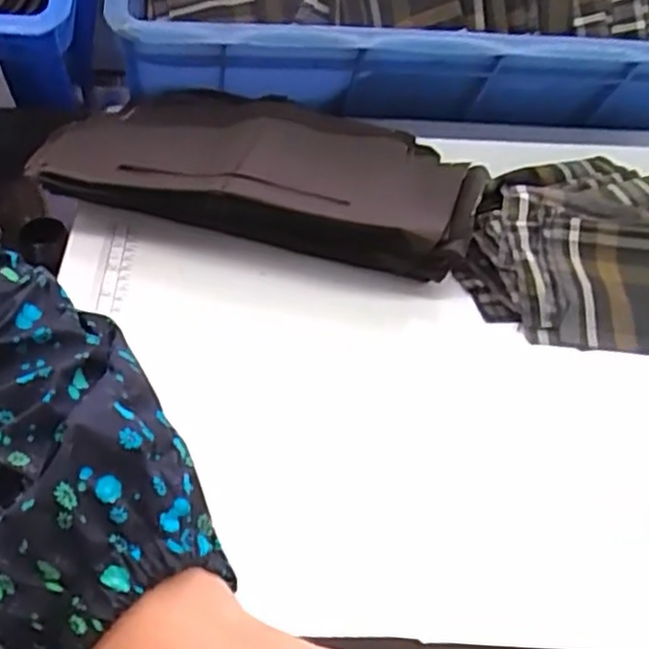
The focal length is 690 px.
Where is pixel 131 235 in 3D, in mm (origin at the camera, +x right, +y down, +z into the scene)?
(-132, -60, 459)

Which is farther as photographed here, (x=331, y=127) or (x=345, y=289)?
(x=331, y=127)

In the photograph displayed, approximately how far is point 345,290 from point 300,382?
2.96 inches

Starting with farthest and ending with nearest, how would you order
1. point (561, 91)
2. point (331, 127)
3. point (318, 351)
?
point (561, 91)
point (331, 127)
point (318, 351)

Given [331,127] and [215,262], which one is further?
[331,127]

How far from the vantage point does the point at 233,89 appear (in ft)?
1.930

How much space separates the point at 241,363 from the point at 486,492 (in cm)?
19.2

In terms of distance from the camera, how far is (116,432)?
23.6cm

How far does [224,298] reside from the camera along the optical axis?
0.458 meters

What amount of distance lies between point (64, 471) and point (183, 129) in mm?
361

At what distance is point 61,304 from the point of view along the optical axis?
0.320 meters

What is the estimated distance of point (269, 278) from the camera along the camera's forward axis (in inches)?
18.00

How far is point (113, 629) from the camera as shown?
0.212 meters

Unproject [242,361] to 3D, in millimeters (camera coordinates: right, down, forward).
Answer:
(-59, 26, 481)

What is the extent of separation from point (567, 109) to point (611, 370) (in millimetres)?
305

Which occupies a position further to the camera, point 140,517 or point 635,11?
point 635,11

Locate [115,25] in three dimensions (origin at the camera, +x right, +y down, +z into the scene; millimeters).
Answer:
(-160, -226, 518)

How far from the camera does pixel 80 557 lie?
217 millimetres

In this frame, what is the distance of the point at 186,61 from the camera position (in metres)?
0.555

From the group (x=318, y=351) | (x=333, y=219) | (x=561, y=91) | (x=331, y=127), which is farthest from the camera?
(x=561, y=91)

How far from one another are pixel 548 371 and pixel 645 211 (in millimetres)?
148

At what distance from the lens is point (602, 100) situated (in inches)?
25.54

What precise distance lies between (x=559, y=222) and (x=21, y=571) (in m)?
0.395
